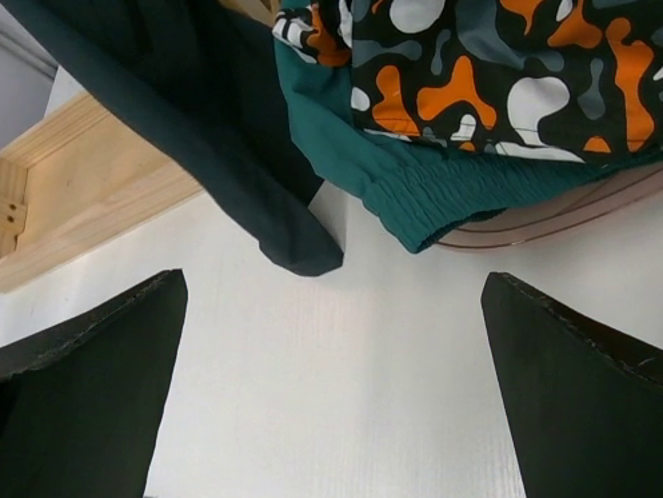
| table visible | YES |
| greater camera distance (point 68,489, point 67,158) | point 67,158 |
